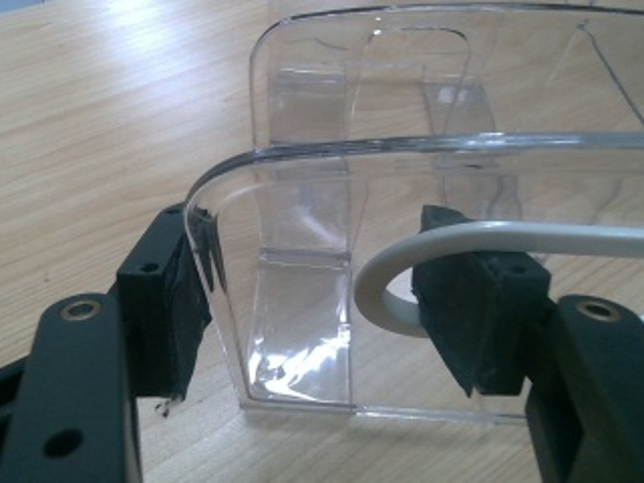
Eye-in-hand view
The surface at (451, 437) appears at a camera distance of 18.0cm.
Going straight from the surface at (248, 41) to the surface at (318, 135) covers 12.4cm.
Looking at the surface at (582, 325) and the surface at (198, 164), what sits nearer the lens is the surface at (582, 325).
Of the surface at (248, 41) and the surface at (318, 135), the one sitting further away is the surface at (248, 41).
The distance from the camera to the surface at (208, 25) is 35.0cm.
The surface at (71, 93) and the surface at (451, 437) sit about 31.3cm from each other.
